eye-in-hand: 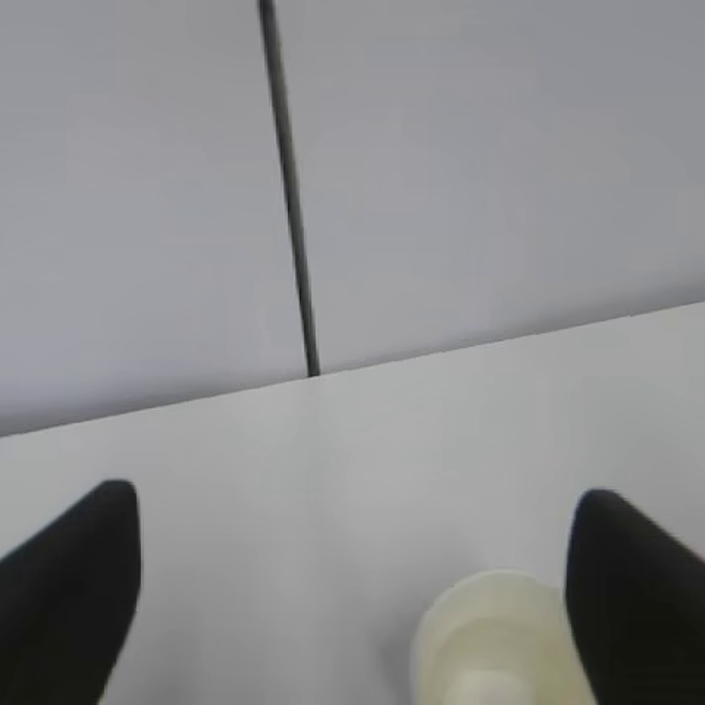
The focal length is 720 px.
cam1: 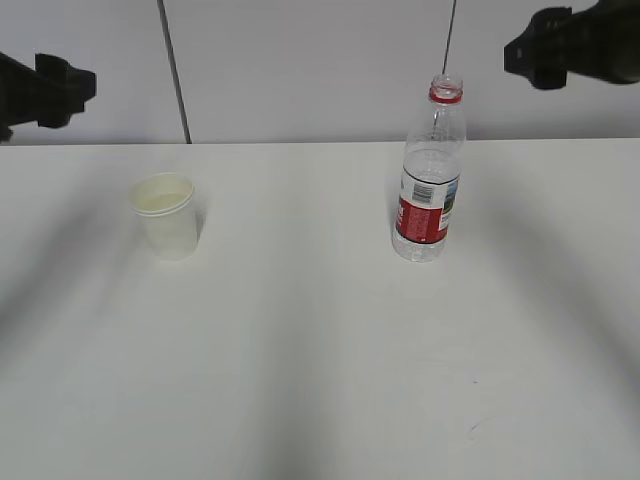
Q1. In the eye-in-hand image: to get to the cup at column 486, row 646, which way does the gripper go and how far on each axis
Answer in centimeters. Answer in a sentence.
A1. I can touch the cup at column 486, row 646 with my fingertips by moving 5.5 centimetres right, 16.2 centimetres down and 13.6 centimetres forward.

